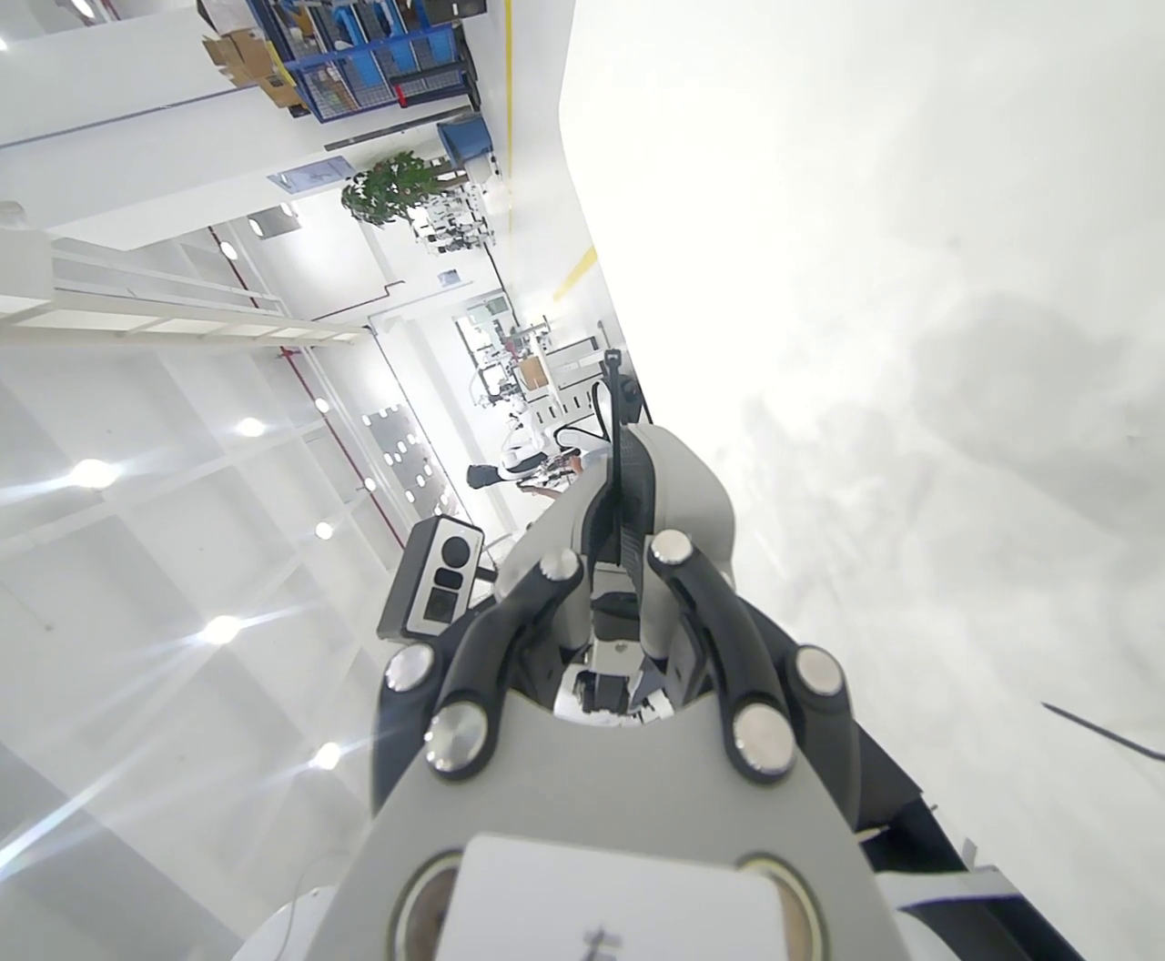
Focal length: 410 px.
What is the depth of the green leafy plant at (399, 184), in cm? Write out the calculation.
Real size: about 111.7 cm
Opposite edges: (351, 212), (432, 166)
Size in the image = sqrt((432 - 351)^2 + (212 - 166)^2) = 93 px
Distance from the camera = focal length * real size / size in the image = 410 * 111.7 / 93 = 492.4 cm
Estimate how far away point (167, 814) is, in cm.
311.3
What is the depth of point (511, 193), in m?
4.67
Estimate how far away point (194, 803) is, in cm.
326.5
